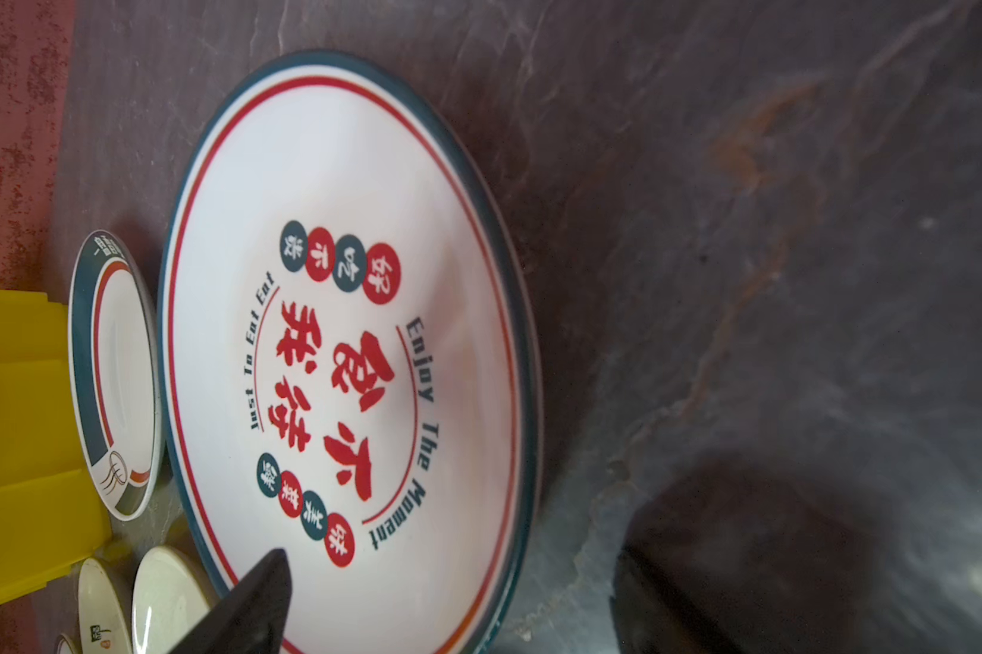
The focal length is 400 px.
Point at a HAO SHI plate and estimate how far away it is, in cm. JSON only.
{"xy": [114, 365], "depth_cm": 30.1}
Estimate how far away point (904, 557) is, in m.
0.07
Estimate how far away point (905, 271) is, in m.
0.07
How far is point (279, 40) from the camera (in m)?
0.17
